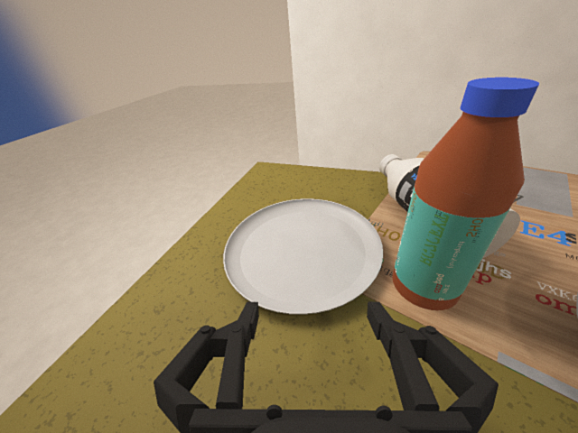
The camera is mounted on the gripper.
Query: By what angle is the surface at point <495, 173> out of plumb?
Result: 25 degrees
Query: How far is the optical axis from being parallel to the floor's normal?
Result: 53 degrees
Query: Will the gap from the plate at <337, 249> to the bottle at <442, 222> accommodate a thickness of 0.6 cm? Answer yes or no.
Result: yes
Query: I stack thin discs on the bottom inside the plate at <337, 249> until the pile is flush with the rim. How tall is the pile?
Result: 1.0 cm
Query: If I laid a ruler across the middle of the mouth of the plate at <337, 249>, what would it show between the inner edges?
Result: 16.7 cm
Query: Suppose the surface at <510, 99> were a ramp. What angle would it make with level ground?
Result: 90 degrees
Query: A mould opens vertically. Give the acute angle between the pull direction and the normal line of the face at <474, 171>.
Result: 65 degrees
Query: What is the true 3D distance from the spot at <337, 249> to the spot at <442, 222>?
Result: 12.5 cm
